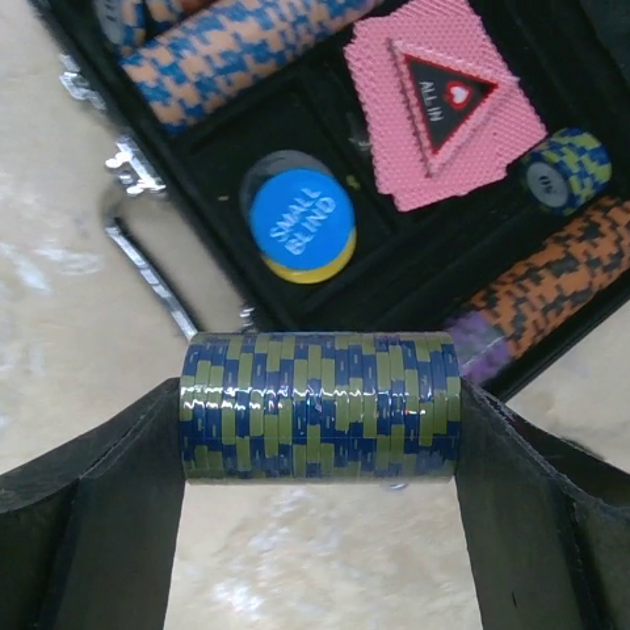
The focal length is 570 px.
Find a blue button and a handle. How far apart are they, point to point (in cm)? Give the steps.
Blue button: pixel (302, 221), depth ≈ 28.2 cm
Handle: pixel (147, 268), depth ≈ 28.0 cm
Gap across the image ≈ 8.0 cm
Depth gap = 28.2 - 28.0 = 0.2 cm
Straight-line distance = √(gap across the image² + depth gap²) = √(8.0² + 0.2²) = 8.0 cm
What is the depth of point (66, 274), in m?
0.284
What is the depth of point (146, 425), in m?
0.104
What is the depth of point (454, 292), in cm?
30.8
